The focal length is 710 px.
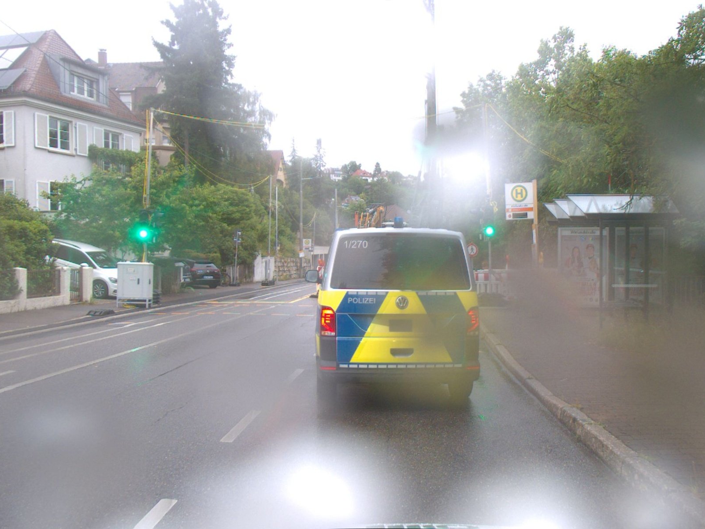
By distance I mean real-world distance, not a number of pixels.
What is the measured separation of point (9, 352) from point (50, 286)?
9.84 meters

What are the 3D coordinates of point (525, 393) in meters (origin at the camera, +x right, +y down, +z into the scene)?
(2.12, 1.51, 8.68)

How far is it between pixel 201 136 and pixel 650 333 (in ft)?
123

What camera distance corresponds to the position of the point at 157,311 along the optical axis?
2193cm

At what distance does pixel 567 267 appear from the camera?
1829 centimetres

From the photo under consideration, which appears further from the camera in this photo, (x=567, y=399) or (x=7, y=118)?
(x=7, y=118)

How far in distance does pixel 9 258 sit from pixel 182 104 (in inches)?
988

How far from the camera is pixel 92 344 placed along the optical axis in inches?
513

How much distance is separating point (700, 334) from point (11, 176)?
31714 millimetres

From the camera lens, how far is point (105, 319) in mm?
18567

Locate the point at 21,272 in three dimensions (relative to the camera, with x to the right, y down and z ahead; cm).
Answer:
(-880, 21, 1935)

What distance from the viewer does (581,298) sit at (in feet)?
59.9

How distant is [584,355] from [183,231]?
75.7 feet

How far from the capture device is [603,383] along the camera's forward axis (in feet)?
28.4

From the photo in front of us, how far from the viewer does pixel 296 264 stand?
63351mm

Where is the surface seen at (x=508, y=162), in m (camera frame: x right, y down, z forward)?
(7.60, -4.76, 34.33)

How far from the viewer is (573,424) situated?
22.1ft

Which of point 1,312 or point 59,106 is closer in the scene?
point 1,312

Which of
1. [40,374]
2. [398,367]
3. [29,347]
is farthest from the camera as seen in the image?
[29,347]

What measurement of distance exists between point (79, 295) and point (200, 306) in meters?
3.81

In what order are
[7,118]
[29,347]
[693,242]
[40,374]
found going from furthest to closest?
1. [7,118]
2. [693,242]
3. [29,347]
4. [40,374]

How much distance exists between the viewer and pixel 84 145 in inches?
1462

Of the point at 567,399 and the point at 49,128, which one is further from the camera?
the point at 49,128
